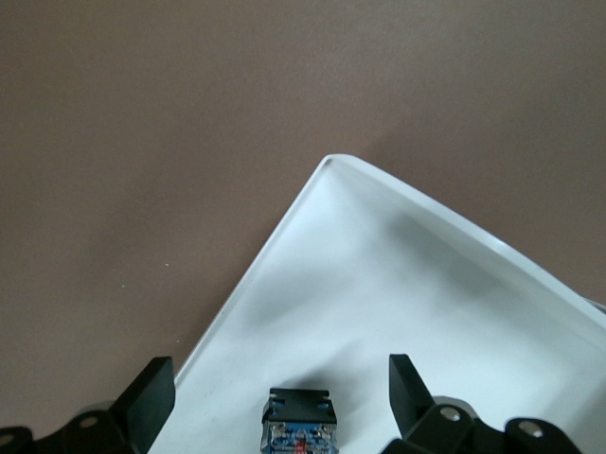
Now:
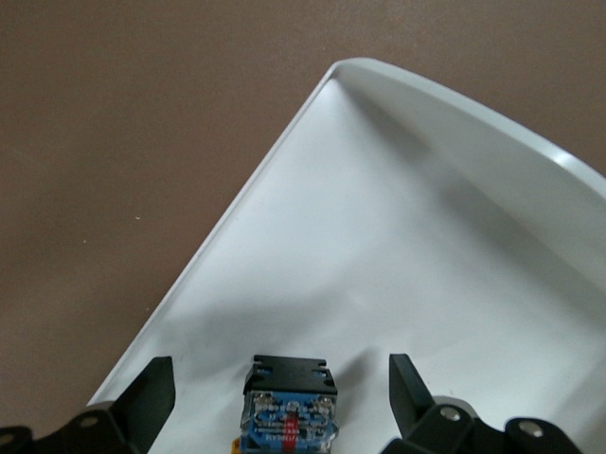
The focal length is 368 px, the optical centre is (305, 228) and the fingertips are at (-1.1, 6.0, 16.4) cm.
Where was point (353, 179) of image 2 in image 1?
[346, 245]
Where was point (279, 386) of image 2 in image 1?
[290, 417]
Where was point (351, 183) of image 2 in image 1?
[345, 249]
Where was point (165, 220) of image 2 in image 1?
[190, 266]
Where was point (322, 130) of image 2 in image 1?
[319, 206]
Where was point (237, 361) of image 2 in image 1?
[256, 394]
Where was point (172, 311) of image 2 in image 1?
[204, 355]
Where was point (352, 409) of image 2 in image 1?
[350, 432]
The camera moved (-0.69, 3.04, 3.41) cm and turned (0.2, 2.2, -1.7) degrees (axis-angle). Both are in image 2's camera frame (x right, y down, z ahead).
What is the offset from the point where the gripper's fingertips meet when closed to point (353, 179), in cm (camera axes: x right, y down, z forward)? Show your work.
Same point in image 1: (346, 245)
Lens distortion: small
Corrected for the turn = (346, 245) rotated by (-0.2, -2.2, 1.7) degrees = (331, 247)
Parallax in y = 247 - 179 = 68 px
Pixels from centre = 247 - 228 = 19 px
Depth = (focal length · move down - pixels from centre · move ahead) / parallax = (368 · 3.04 - 19 · 3.41) / 68 = (1118.72 - 64.79) / 68 = 1053.93 / 68 = 15.5 cm
Right of the camera = (x - centre x) · depth / focal length = (353 - 305) · 15.5 / 368 = 2.0 cm
Down from the camera = (y - centre y) · depth / focal length = (179 - 228) · 15.5 / 368 = -2.1 cm
From the fingertips = (right, down, depth) - fingertips = (2.0, -2.1, 15.5) - (-1.1, 6.0, 16.4) = (3.1, -8.1, -0.9) cm
Between the fingers? no
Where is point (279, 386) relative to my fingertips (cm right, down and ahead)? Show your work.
Same point in image 1: (290, 417)
Lens distortion: small
Corrected for the turn = (290, 417) rotated by (-0.2, -2.2, 1.7) degrees = (270, 418)
Parallax in y = 418 - 386 = 32 px
Pixels from centre = 418 - 228 = 190 px
Depth = (focal length · move down - pixels from centre · move ahead) / parallax = (368 · 3.04 - 190 · 3.41) / 32 = (1118.72 - 647.9) / 32 = 470.82 / 32 = 14.7 cm
Right of the camera = (x - centre x) · depth / focal length = (279 - 305) · 14.7 / 368 = -1.0 cm
Down from the camera = (y - centre y) · depth / focal length = (386 - 228) · 14.7 / 368 = 6.3 cm
From the fingertips = (right, down, depth) - fingertips = (-1.0, 6.3, 14.7) - (-1.1, 6.0, 16.4) = (0.1, 0.3, -1.7) cm
Between the fingers? yes
